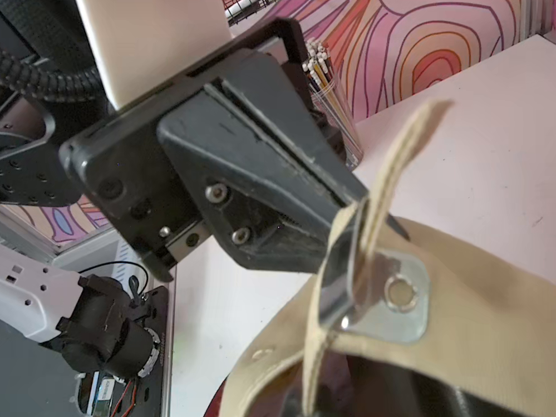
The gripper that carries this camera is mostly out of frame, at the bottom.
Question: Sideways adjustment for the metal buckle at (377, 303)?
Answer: right 1.3 centimeters

